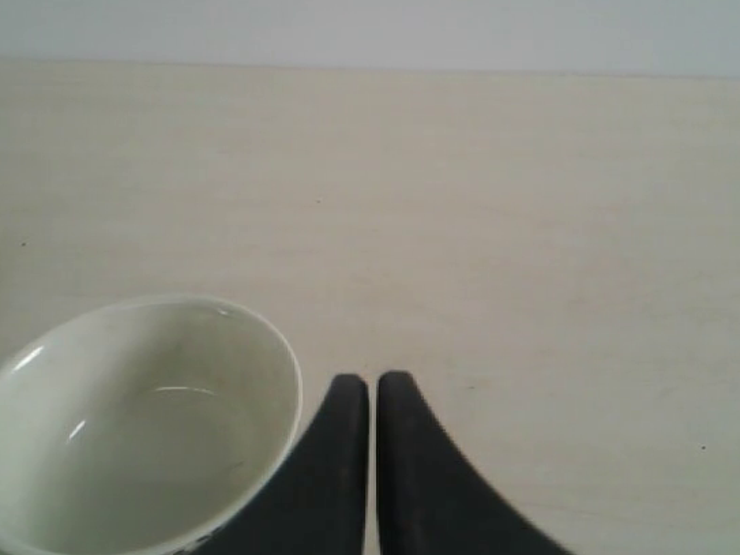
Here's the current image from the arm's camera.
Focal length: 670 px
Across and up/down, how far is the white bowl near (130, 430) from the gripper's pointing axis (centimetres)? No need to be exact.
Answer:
left by 11 cm; down by 12 cm
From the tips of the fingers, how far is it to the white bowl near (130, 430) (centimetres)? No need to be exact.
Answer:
roughly 23 cm
